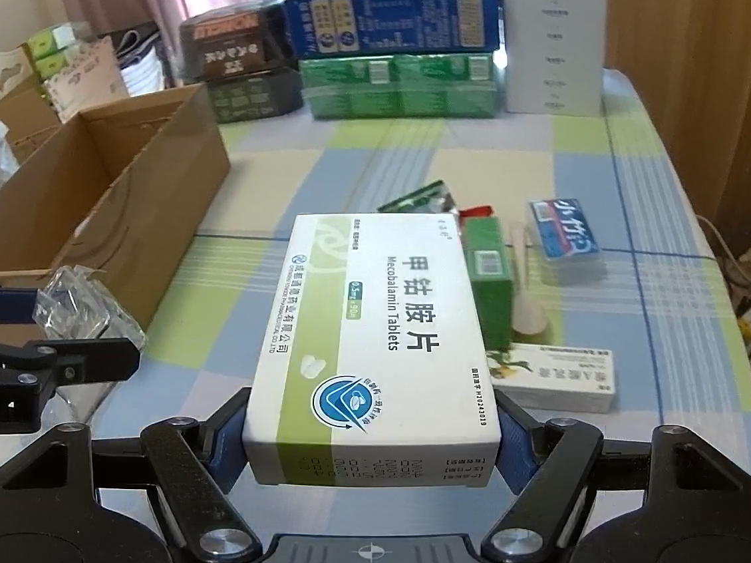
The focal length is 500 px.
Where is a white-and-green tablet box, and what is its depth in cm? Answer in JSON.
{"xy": [373, 387], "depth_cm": 12.1}
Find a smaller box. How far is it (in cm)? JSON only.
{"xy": [536, 375], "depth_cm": 32.1}
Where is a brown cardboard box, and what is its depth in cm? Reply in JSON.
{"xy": [114, 195], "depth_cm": 38.7}
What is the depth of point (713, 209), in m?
0.839
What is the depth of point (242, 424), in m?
0.113
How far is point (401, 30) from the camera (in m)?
0.569
